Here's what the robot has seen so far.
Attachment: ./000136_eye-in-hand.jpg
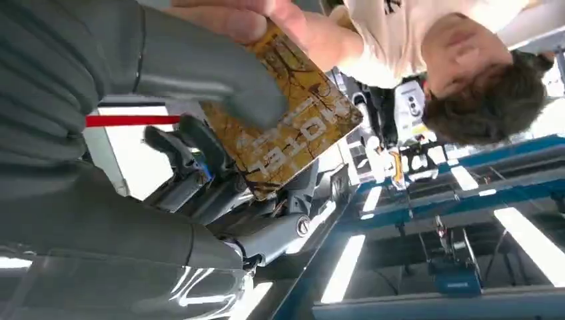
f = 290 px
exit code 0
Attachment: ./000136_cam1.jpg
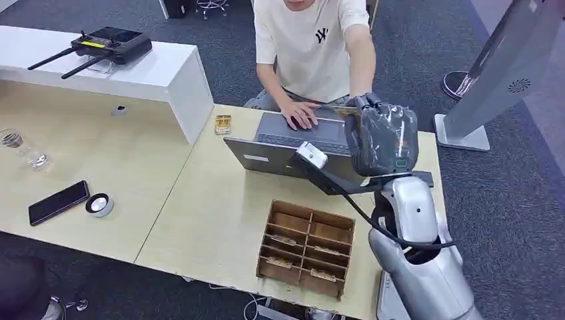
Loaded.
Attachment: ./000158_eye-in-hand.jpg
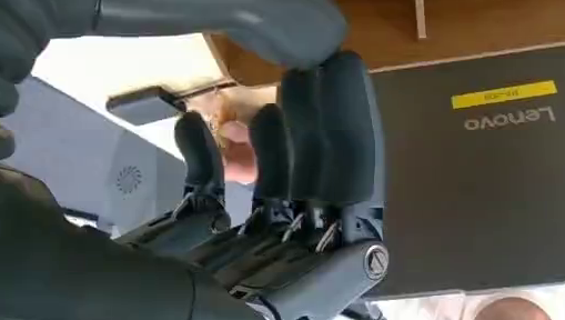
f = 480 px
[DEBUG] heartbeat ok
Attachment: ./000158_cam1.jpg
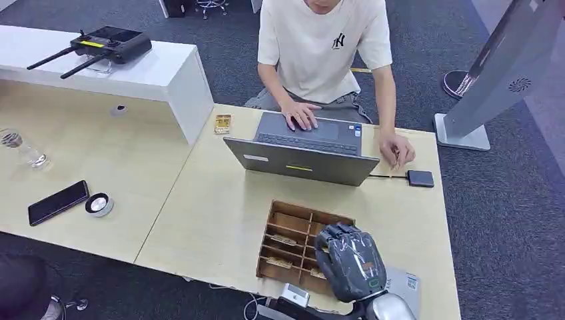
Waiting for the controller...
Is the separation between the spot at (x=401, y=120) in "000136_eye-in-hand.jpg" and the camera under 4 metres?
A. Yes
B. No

A.

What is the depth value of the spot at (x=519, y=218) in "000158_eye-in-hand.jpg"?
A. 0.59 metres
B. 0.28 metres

B.

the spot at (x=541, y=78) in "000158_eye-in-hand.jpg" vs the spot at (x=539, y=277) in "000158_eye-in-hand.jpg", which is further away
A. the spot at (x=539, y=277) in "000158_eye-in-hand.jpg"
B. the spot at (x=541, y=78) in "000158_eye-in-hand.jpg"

B.

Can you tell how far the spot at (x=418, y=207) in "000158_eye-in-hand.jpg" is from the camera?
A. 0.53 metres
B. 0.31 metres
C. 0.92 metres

B.

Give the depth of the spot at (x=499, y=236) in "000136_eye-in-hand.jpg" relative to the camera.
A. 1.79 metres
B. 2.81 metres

B.

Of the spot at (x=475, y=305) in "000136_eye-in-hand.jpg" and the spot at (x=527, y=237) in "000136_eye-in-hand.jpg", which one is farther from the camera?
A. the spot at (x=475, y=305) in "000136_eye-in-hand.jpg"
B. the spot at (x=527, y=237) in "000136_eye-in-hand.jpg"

B.

